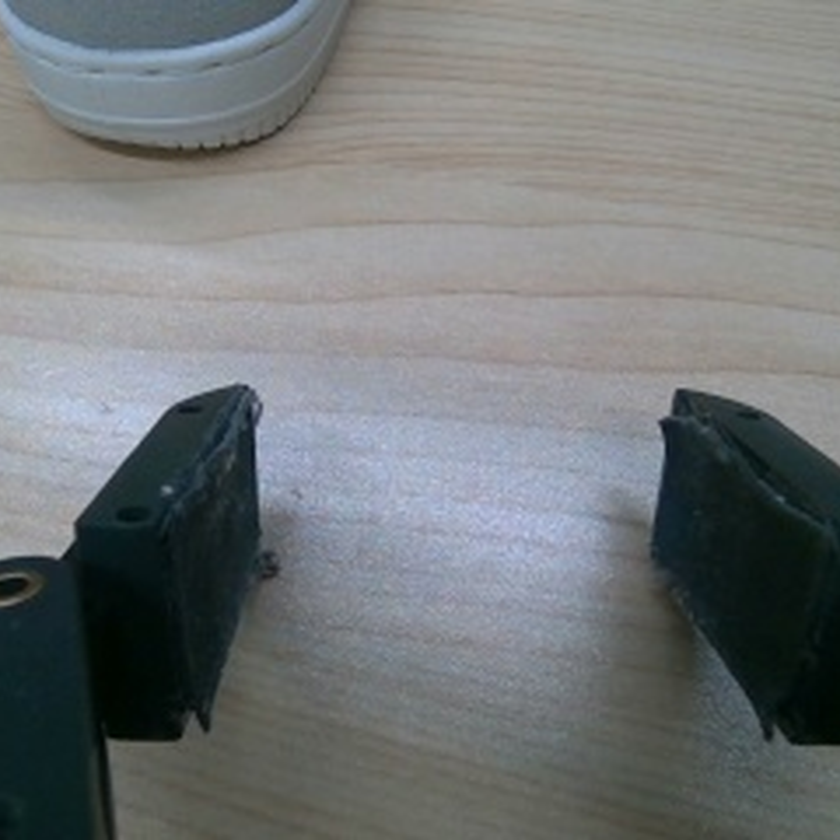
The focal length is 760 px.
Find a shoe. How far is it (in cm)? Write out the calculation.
Pixel: (180, 75)
Opposite edges: (29, 75), (320, 75)
Size in pixels = 320 − 29 = 291 px
Real size ≈ 5.1 cm
Depth = focal length × real size / size in pixels = 760 × 5.1 / 291 = 13.3 cm
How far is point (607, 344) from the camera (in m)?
0.124
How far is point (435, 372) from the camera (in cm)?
12.1
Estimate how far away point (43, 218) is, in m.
0.136
